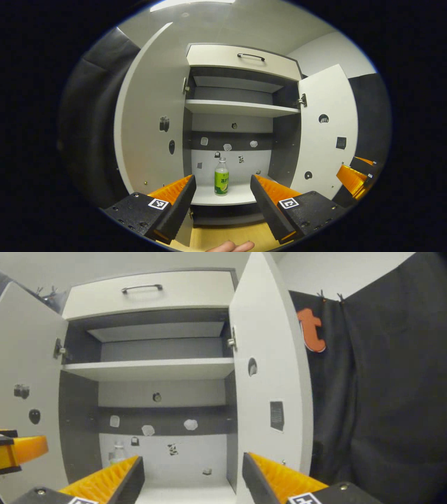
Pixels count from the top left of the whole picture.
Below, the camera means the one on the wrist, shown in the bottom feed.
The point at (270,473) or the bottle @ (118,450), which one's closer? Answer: The point at (270,473).
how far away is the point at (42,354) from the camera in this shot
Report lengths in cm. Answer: About 29.0cm.
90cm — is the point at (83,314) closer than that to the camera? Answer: Yes.
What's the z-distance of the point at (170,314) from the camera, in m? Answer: About 0.487m.
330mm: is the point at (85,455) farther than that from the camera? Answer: Yes.
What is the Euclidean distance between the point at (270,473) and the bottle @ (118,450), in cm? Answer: About 72.1cm.
